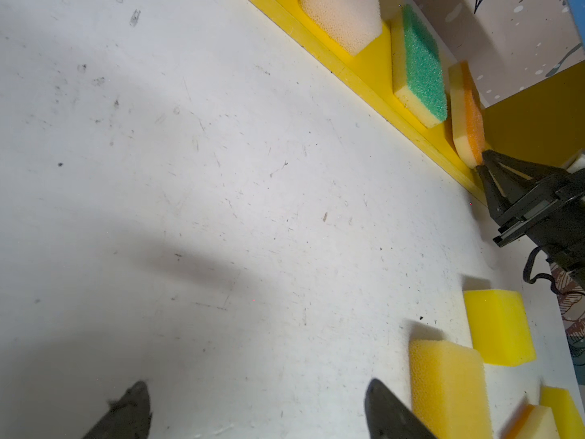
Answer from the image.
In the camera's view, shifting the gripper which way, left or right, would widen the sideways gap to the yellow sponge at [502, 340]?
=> left
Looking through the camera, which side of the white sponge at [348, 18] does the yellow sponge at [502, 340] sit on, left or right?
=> right
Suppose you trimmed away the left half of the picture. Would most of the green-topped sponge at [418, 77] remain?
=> yes
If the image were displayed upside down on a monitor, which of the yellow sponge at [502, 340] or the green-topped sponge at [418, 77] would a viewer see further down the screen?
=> the green-topped sponge
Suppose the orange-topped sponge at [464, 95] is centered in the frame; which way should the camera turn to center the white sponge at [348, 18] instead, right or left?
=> left
